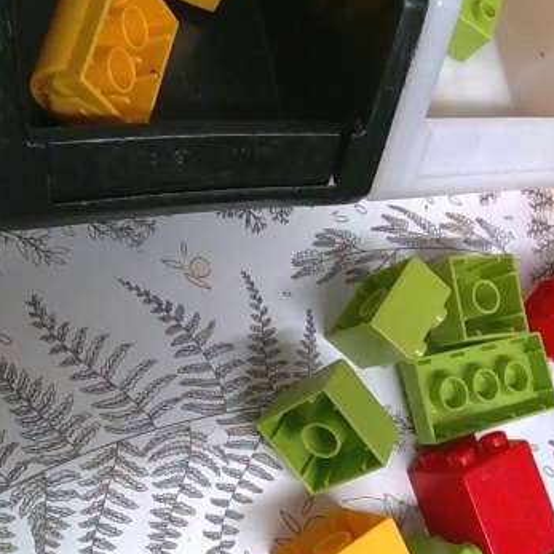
- Between the black bin at (x=281, y=82) and the red block at (x=481, y=490), which sits farther from the robot's fingertips?
- the black bin
- Against the orange-yellow plastic lego at (x=112, y=34), is the red block at (x=481, y=490) down or up in the picture?
- down
- Would the orange-yellow plastic lego at (x=112, y=34) need to move right to be level horizontally with the gripper, the gripper staying put?
- yes
